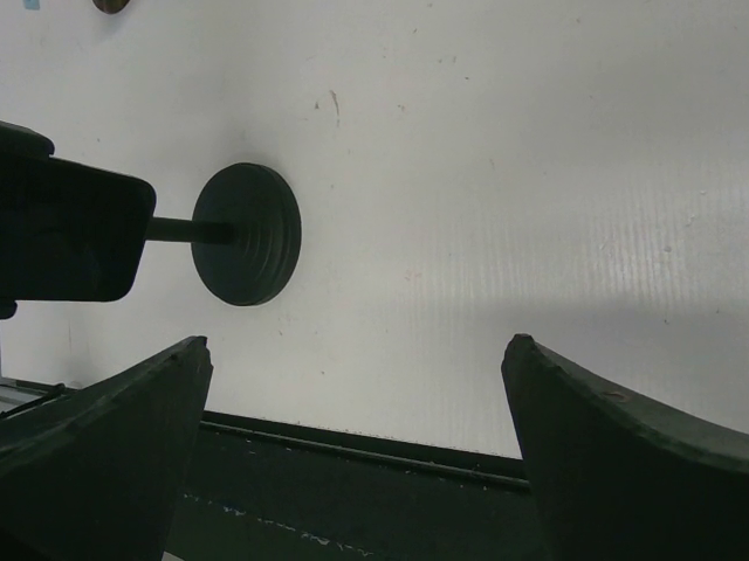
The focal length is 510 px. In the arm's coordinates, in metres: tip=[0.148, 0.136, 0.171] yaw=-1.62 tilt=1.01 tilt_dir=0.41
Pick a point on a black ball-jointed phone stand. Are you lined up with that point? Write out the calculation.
Black ball-jointed phone stand: pixel (240, 233)
Spot straight below the gripper: (529, 312)
Offset right in the picture: about -0.216 m
Offset up in the picture: about 0.053 m
Picture right, in the arm's axes = (cos(yaw), sin(yaw)) = (cos(-1.62), sin(-1.62)) = (-0.049, -0.999)
Picture up, in the arm's axes = (-sin(yaw), cos(yaw)) = (0.999, -0.049)
Move = offset right * picture right + offset up * picture up = -0.216 * (-0.049, -0.999) + 0.053 * (0.999, -0.049) = (0.064, 0.213) m
Goal = tip + move = (0.148, 0.136) + (0.064, 0.213) = (0.212, 0.349) m
Length of the move = sqrt(0.064^2 + 0.213^2) = 0.222 m
Lined up (within 0.02 m)? 0.222 >= 0.02, so no
